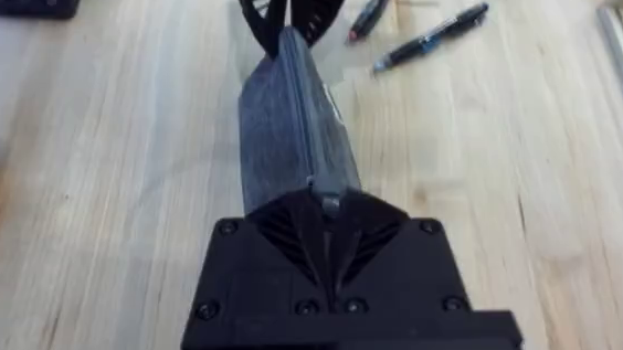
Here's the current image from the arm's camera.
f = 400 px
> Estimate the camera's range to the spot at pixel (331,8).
26.6 cm
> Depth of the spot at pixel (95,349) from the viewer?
26.3 cm
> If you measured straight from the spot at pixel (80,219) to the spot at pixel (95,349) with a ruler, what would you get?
8.8 cm
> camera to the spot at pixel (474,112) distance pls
35.4 cm
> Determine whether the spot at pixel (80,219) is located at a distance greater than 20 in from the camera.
no
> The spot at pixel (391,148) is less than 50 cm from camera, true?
yes
